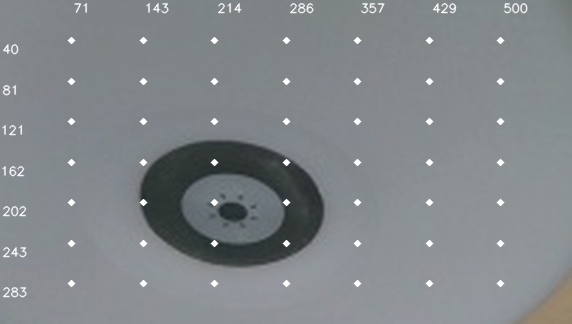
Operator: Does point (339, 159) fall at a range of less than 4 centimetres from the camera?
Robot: nope
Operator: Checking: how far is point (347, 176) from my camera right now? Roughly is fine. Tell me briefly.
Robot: The z-distance from the camera to point (347, 176) is 6 centimetres.
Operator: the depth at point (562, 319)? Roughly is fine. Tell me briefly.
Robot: The distance from the camera to point (562, 319) is 29 centimetres.
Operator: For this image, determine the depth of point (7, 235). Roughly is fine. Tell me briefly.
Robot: Seen from the camera, point (7, 235) lies at a depth of 7 centimetres.
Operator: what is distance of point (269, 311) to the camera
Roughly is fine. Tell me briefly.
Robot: The depth of point (269, 311) is 7 centimetres.
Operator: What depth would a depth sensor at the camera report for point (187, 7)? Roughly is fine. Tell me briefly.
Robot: The estimated depth of point (187, 7) from the camera is 5 centimetres.
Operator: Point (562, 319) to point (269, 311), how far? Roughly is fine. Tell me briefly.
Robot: Going straight from point (562, 319) to point (269, 311) covers 26 centimetres.
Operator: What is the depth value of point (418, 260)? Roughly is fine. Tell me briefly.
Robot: Looking through the camera, point (418, 260) is about 7 centimetres away.
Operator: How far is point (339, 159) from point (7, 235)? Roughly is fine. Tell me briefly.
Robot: The straight-line distance between point (339, 159) and point (7, 235) is 4 centimetres.
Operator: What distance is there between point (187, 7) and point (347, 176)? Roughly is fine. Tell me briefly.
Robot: The Euclidean distance from point (187, 7) to point (347, 176) measures 2 centimetres.
